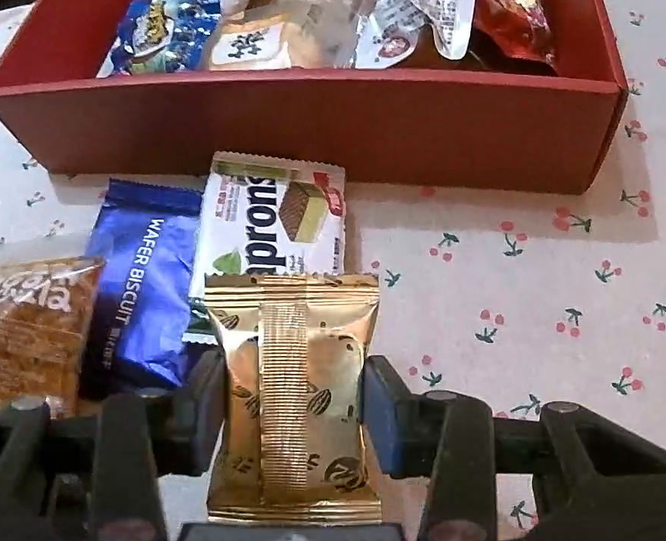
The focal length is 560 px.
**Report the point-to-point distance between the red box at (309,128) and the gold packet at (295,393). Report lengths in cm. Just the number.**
12.0

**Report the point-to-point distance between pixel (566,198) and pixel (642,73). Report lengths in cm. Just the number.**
10.1

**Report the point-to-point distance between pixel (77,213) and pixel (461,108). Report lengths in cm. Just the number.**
19.3

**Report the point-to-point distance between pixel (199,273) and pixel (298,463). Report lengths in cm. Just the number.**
10.0

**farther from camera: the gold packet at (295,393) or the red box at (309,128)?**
red box

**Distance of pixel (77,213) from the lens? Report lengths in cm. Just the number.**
26.6

